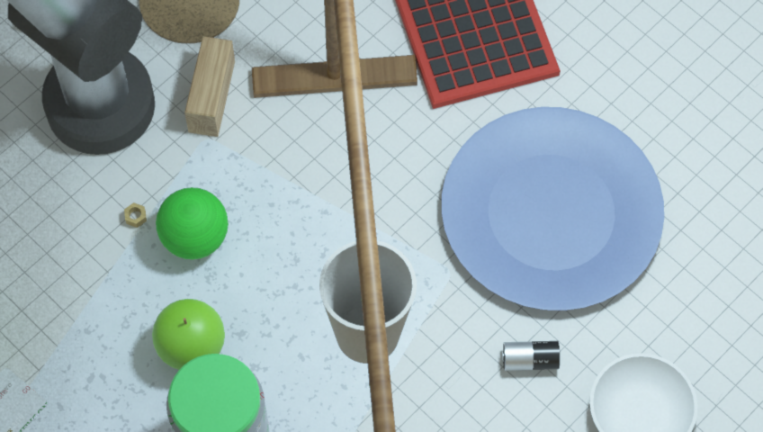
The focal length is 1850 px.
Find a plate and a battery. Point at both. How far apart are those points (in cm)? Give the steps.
Plate: pixel (552, 208), depth ~ 174.9 cm
Battery: pixel (531, 355), depth ~ 166.7 cm
Difference across the image ~ 13.6 cm
Depth difference = 174.9 - 166.7 = 8.2 cm
Total distance = sqrt(difference across the image**2 + depth difference**2) = sqrt(13.6**2 + 8.2**2) = 15.9 cm
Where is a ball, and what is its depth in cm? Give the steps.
Position in the image: (192, 223)
Edge pixels: (156, 223), (228, 223)
Span in the image = 228 - 156 = 72 px
True span ~ 6.6 cm
Depth = focal length * true span / span in the image = 1850 * 6.6 / 72 = 169.6 cm
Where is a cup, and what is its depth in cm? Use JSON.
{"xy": [348, 299], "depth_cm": 140.1}
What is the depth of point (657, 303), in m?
1.72
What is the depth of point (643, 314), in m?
1.71
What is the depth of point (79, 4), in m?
1.56
